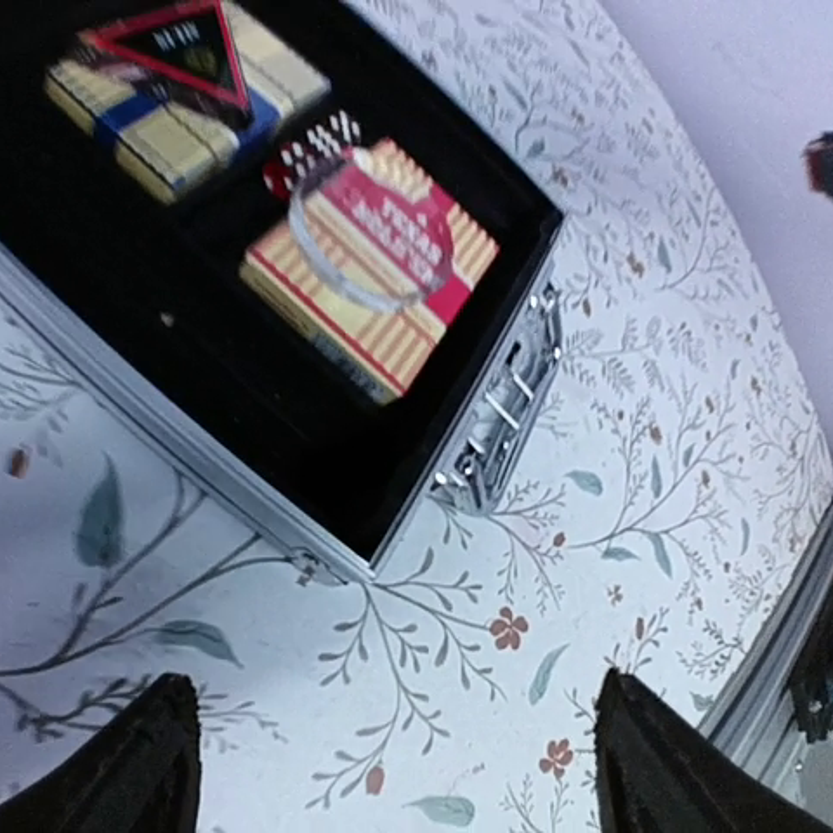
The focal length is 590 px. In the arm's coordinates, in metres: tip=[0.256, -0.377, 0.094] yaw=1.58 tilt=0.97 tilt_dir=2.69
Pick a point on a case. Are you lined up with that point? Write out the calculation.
Case: at (125, 285)
Spot straight below the gripper: (243, 675)
Error right in the picture ~ -0.052 m
Error up in the picture ~ 0.104 m
Picture right, in the arm's axes = (cos(yaw), sin(yaw)) = (cos(1.58), sin(1.58)) = (-0.009, 1.000)
Picture up, in the arm's axes = (-sin(yaw), cos(yaw)) = (-1.000, -0.009)
Move = error right * picture right + error up * picture up = -0.052 * (-0.009, 1.000) + 0.104 * (-1.000, -0.009) = (-0.104, -0.053) m
Target = tip + move = (0.256, -0.377) + (-0.104, -0.053) = (0.152, -0.430) m
Length of the move = sqrt((-0.104)**2 + (-0.053)**2) = 0.117 m
Lined up (within 0.02 m)? 0.117 >= 0.02, so no
